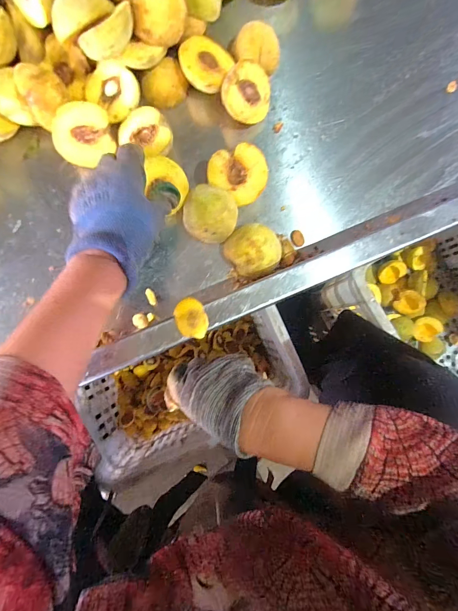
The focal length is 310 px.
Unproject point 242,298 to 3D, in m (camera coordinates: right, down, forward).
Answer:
(0.013, -0.006, 0.299)

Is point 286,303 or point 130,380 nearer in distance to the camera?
point 130,380

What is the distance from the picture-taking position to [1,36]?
0.305 m

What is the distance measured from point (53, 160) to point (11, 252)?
4.65 inches

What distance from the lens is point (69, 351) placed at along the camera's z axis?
22.6 centimetres

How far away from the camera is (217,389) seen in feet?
0.963

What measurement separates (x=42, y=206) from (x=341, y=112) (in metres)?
0.379

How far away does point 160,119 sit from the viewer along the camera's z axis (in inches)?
13.12

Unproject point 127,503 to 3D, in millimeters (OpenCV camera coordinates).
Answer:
(-137, 268, 414)

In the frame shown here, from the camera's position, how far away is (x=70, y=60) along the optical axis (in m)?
0.336

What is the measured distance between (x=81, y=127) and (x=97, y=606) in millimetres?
422

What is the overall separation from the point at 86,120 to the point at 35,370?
10.73 inches

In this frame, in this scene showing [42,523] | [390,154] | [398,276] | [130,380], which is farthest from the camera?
[398,276]

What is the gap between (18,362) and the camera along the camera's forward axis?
203 millimetres

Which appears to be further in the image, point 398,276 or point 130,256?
point 398,276

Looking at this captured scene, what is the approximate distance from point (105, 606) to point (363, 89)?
22.23 inches

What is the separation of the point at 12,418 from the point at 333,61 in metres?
0.509

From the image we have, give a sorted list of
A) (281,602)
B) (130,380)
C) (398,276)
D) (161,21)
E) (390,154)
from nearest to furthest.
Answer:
(281,602) → (161,21) → (390,154) → (130,380) → (398,276)

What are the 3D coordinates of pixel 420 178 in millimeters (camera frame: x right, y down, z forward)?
(231, -153, 368)

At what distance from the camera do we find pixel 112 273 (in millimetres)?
253

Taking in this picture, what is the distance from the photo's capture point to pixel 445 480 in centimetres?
22.6

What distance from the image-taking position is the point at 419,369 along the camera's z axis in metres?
0.356
